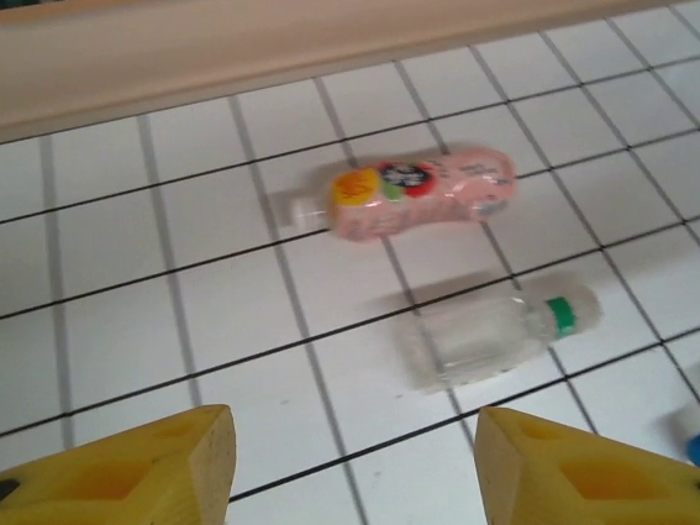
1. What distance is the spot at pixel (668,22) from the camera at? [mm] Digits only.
636
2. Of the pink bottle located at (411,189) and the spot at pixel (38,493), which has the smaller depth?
spot at pixel (38,493)
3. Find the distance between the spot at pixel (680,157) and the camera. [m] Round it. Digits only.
0.53
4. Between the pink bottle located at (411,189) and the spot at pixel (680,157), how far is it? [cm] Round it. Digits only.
33
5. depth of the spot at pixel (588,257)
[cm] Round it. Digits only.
47
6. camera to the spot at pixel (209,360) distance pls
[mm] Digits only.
410
